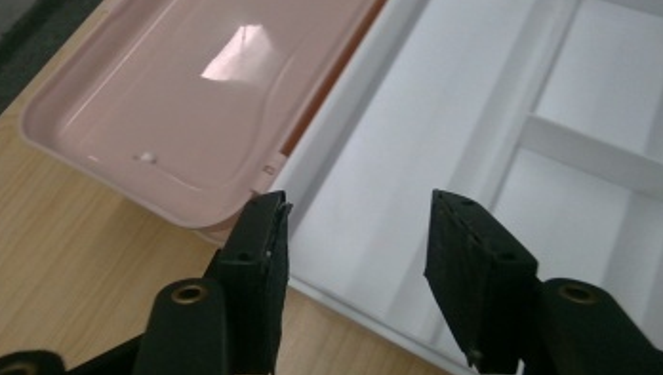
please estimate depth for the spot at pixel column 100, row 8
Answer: 39.1 cm
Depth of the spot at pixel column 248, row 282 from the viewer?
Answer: 7.2 cm
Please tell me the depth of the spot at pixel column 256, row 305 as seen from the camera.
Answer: 7.3 cm
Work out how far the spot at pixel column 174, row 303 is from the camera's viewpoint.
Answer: 6.5 cm
